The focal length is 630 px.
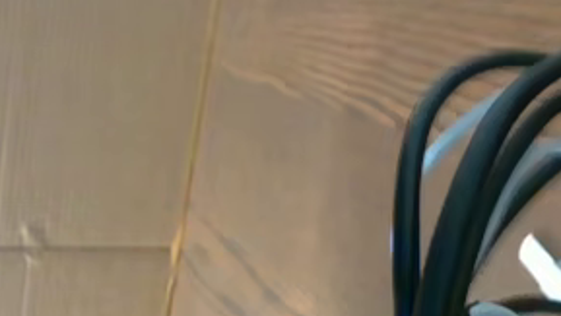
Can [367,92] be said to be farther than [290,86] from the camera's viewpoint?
No

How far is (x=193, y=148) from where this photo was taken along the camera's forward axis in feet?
2.91

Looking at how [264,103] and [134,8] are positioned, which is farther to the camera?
[134,8]

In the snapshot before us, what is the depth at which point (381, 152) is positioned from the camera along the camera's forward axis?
0.47m

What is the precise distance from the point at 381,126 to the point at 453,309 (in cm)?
39.5

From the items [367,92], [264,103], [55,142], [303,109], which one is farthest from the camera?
[55,142]

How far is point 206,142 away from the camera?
84.6cm

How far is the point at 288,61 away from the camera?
63.6cm

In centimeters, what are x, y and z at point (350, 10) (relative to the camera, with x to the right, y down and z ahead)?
(6.1, -12.5, 53.3)

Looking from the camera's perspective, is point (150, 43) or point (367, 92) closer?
point (367, 92)

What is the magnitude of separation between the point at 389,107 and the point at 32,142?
1.653 feet

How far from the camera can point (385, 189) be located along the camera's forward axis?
46.4 cm

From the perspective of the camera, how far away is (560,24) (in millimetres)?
320

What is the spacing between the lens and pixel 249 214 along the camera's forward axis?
0.70 metres

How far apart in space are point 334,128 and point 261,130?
0.16 m

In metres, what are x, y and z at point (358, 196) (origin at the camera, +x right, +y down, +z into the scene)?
(0.063, 0.031, 0.498)

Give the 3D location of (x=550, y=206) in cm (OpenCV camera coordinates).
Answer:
(14.3, 2.6, 31.6)

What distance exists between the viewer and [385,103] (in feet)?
1.55

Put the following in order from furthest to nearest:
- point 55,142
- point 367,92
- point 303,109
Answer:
point 55,142 → point 303,109 → point 367,92

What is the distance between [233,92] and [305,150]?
0.695 feet

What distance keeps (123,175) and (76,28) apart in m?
0.19

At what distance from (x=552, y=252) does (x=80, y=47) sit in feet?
2.12

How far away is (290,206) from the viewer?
1.994 ft
